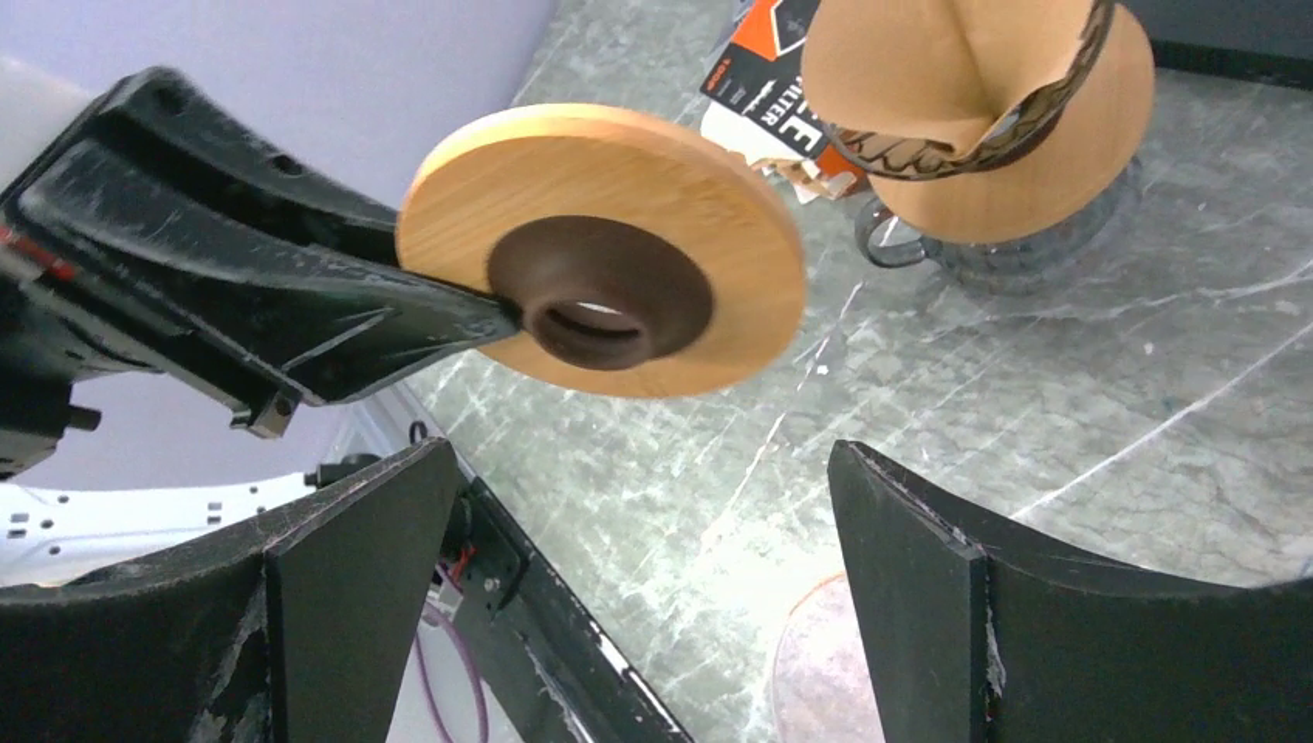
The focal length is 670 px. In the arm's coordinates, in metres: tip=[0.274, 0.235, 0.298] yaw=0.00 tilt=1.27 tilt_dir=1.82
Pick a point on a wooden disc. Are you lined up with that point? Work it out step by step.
Wooden disc: at (553, 161)
Spot straight below the gripper: (993, 531)
Error right in the picture ~ -0.011 m
Error up in the picture ~ 0.069 m
Picture right, in the arm's axes = (cos(yaw), sin(yaw)) = (cos(0.00), sin(0.00)) = (1.000, 0.000)
Picture up, in the arm's axes = (-sin(yaw), cos(yaw)) = (0.000, 1.000)
Move = error right * picture right + error up * picture up = -0.011 * (1.000, 0.000) + 0.069 * (0.000, 1.000) = (-0.011, 0.069) m
Target = tip + move = (0.274, 0.235) + (-0.011, 0.069) = (0.263, 0.304) m
Distance to move = sqrt((-0.011)**2 + 0.069**2) = 0.070 m
Lined up (within 0.02 m)? 0.070 >= 0.02, so no
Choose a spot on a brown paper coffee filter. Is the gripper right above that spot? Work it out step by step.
Brown paper coffee filter: at (977, 208)
Spot straight below the gripper: (993, 531)
Error right in the picture ~ 0.041 m (measured parallel to the ground, though from here the point appears left of the landing spot)
Error up in the picture ~ 0.131 m
Picture right, in the arm's axes = (cos(yaw), sin(yaw)) = (cos(0.00), sin(0.00)) = (1.000, 0.000)
Picture up, in the arm's axes = (-sin(yaw), cos(yaw)) = (0.000, 1.000)
Move = error right * picture right + error up * picture up = 0.041 * (1.000, 0.000) + 0.131 * (0.000, 1.000) = (0.041, 0.131) m
Target = tip + move = (0.274, 0.235) + (0.041, 0.131) = (0.315, 0.366) m
Distance to move = sqrt(0.041**2 + 0.131**2) = 0.137 m
Lined up (within 0.02 m)? 0.137 >= 0.02, so no
